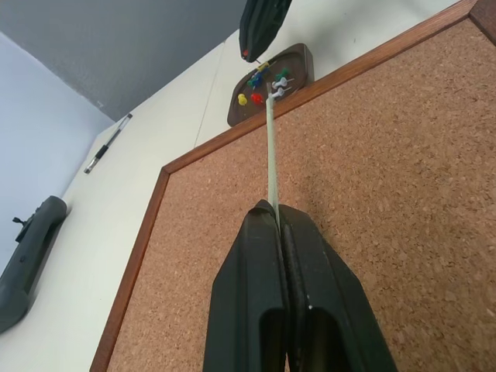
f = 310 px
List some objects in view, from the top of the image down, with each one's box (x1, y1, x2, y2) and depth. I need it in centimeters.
cork board: [109, 20, 496, 371], 14.7 cm
brown tray: [227, 43, 314, 126], 27.8 cm
black pen: [84, 113, 133, 174], 58.5 cm

